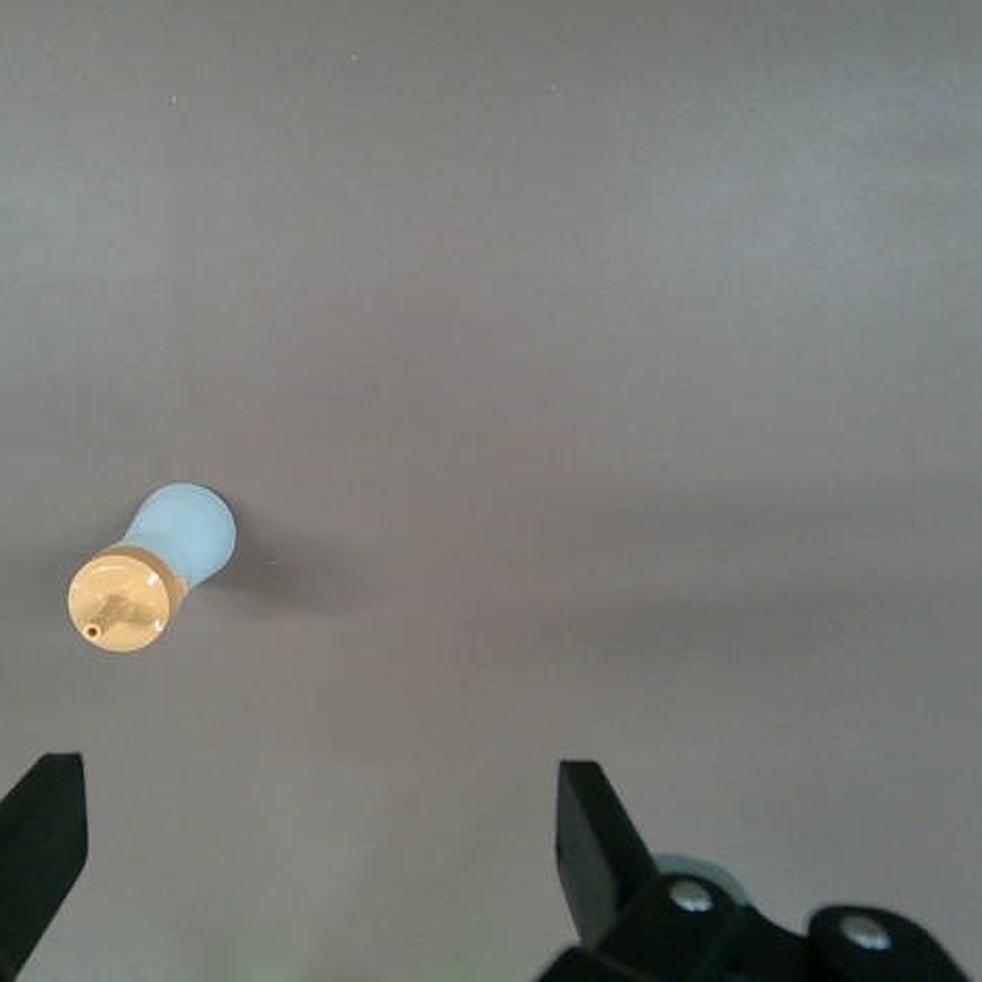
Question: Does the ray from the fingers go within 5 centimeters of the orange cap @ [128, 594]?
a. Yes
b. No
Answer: b

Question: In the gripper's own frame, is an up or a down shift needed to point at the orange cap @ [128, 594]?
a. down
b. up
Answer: a

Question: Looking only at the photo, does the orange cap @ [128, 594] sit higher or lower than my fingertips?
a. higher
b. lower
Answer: a

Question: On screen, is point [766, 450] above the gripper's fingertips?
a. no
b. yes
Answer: b

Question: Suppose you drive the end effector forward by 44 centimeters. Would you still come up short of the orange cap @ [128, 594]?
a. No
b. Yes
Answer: a

